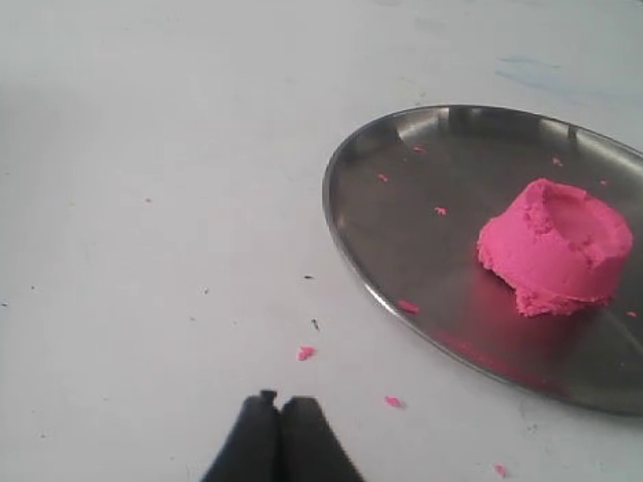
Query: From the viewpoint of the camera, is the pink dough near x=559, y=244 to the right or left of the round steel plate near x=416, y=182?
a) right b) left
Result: a
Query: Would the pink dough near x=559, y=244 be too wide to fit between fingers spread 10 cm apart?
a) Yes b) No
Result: b
